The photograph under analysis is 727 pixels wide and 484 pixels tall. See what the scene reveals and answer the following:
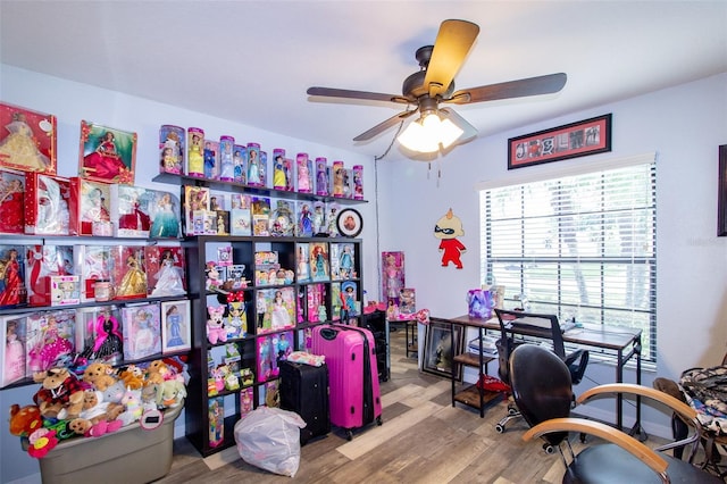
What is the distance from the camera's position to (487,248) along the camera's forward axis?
3.45 meters

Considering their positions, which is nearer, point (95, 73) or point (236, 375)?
point (95, 73)

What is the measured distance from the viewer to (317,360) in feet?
8.21

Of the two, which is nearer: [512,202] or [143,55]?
[143,55]

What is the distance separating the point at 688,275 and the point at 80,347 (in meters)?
3.98

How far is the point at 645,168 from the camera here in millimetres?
2518

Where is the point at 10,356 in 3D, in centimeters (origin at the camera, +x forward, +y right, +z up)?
(180, -189, -61)

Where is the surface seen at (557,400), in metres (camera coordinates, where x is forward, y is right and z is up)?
(1.55, 0.90, -0.73)

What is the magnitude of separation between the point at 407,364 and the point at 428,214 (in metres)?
1.78

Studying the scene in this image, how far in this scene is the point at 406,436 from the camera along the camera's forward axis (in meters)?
2.43

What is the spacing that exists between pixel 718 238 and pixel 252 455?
3303mm

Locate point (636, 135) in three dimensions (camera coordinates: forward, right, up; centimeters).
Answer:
(251, 205, 80)

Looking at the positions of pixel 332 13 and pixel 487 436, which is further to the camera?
pixel 487 436

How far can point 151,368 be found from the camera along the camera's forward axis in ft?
6.90

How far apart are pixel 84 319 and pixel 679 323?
12.9 feet

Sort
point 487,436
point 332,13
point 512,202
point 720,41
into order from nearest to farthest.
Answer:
1. point 332,13
2. point 720,41
3. point 487,436
4. point 512,202

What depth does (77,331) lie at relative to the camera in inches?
80.0

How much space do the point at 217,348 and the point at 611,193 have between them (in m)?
3.39

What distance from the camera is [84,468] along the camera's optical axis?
1.78 meters

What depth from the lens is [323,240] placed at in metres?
3.05

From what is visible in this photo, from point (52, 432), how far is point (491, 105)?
11.0 ft

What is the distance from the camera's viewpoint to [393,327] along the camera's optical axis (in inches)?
206

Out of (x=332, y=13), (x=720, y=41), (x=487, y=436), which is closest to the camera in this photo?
(x=332, y=13)
